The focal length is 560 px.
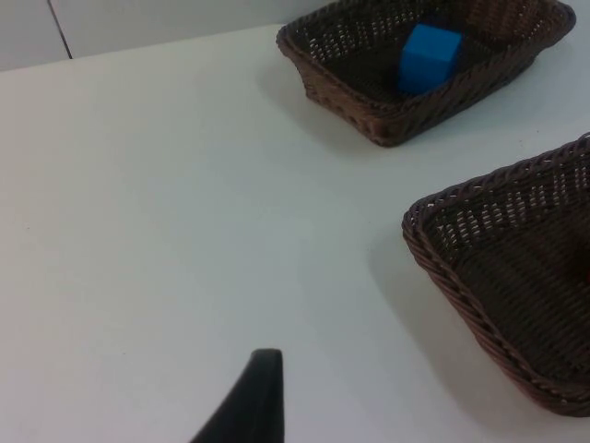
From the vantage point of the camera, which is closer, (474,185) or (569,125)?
(474,185)

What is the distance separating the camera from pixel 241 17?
0.727 m

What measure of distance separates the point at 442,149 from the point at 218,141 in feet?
0.764

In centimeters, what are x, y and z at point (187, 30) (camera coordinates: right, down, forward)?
(-14.0, -25.5, 72.1)

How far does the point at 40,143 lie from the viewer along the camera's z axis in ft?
1.991

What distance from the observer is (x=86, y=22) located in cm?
67.8

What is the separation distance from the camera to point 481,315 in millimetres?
387

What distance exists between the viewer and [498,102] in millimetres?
628

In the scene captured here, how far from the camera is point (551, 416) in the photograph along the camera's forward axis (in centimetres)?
39.9

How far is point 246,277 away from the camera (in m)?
0.485

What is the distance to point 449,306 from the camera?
45.9 cm

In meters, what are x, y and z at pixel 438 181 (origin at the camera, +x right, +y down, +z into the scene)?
(0.136, -0.050, 0.553)

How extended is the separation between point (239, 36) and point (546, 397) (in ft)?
1.873

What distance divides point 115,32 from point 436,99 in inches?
15.98

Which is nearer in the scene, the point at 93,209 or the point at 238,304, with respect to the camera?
the point at 238,304

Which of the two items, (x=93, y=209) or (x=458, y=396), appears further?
(x=93, y=209)

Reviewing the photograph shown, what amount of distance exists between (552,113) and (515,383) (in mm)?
367
